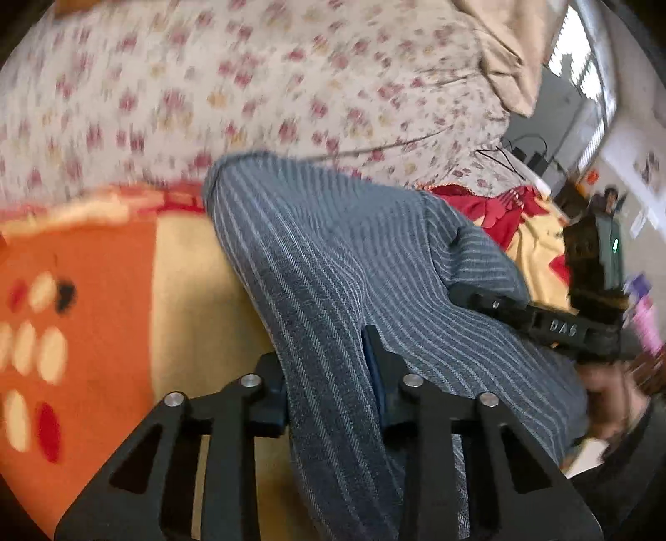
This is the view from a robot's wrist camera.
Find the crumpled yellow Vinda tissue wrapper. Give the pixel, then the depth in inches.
Crumpled yellow Vinda tissue wrapper not visible
